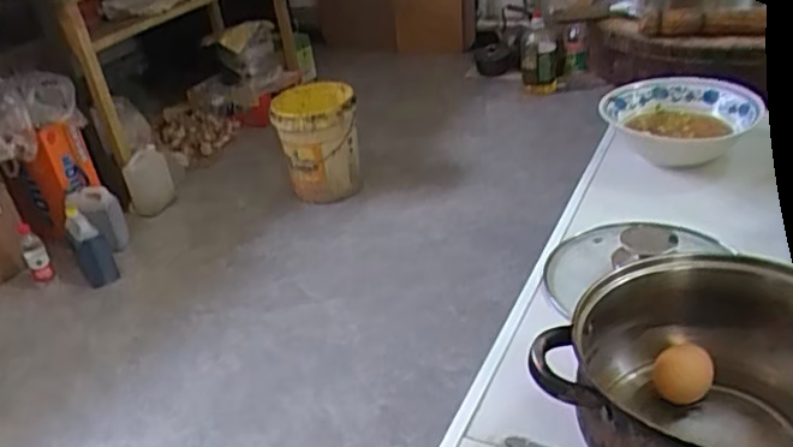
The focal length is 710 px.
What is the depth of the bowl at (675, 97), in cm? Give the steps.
Endpoints: (598, 109), (767, 109)
Real span: about 22.8 cm
Span in the image = 767 - 598 = 169 px
Distance from the camera = focal length * real span / span in the image = 710 * 22.8 / 169 = 95.8 cm
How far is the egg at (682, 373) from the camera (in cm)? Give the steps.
Endpoints: (651, 373), (714, 373)
Real span: about 5.2 cm
Span in the image = 714 - 651 = 63 px
Distance from the camera = focal length * real span / span in the image = 710 * 5.2 / 63 = 58.6 cm
